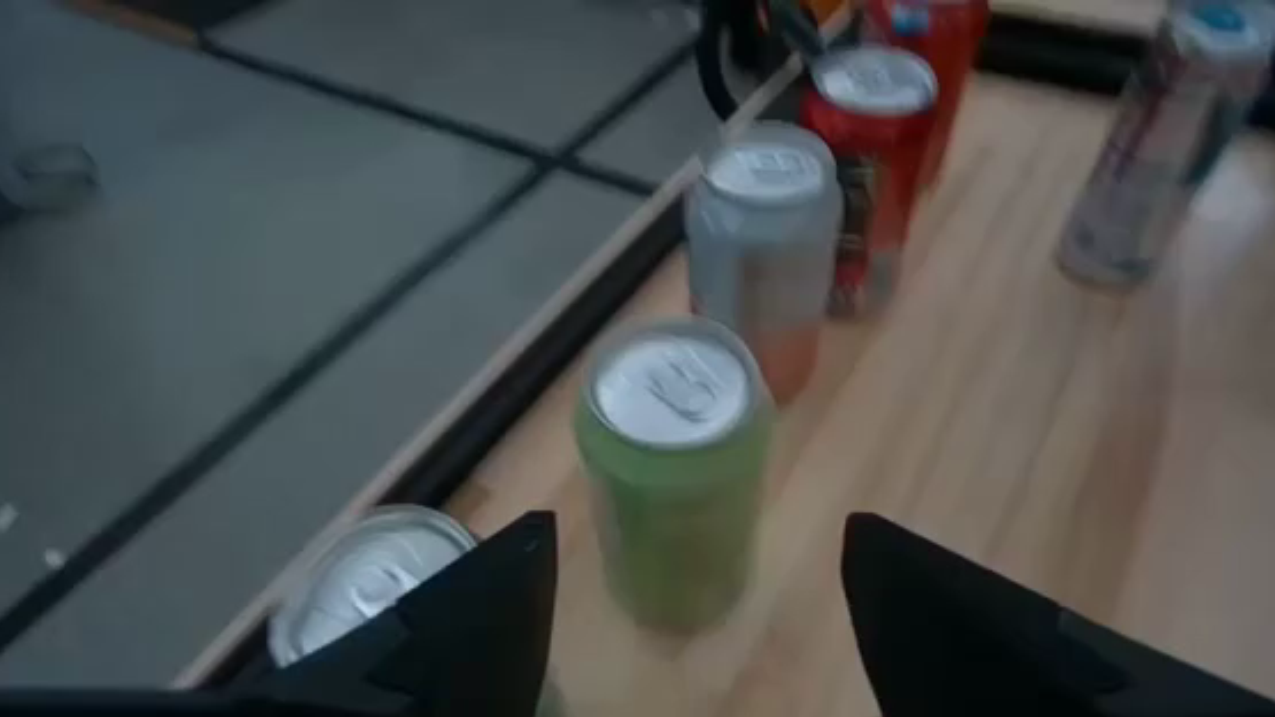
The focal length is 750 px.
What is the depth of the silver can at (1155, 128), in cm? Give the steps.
Actual span ≈ 5.1 cm
Opposite edges: (1122, 109), (1216, 163)
Span in pixels = √((1216 - 1122)² + (163 - 109)²) = 108 px
Distance = focal length × actual span / span in pixels = 750 × 5.1 / 108 = 35.4 cm
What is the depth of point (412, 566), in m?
0.191
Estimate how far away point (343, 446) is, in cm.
144.7
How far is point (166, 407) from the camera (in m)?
1.541
